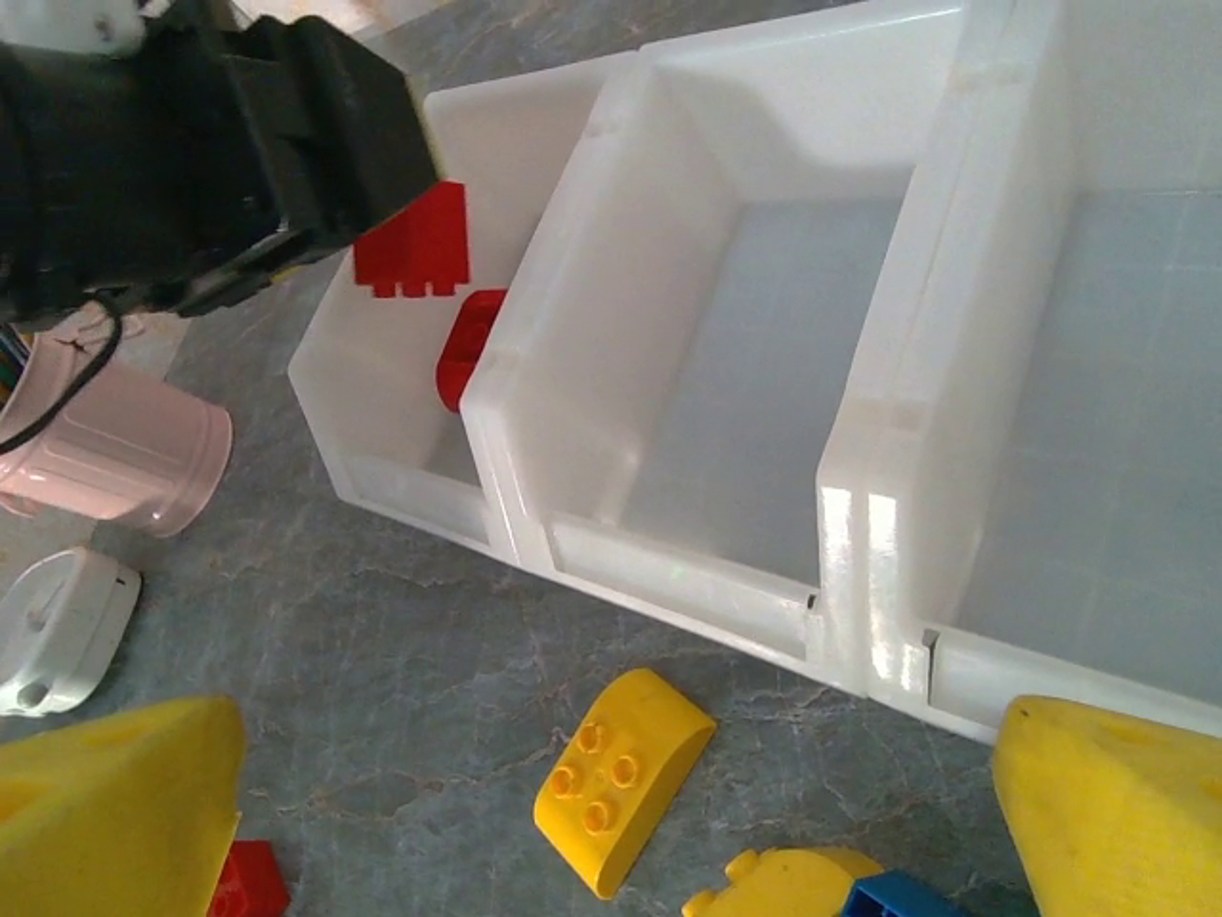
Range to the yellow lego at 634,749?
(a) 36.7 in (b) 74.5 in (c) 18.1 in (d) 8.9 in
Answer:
d
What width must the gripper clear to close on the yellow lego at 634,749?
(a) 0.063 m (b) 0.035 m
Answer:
b
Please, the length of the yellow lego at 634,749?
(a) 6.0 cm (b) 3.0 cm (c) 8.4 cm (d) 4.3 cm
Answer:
a
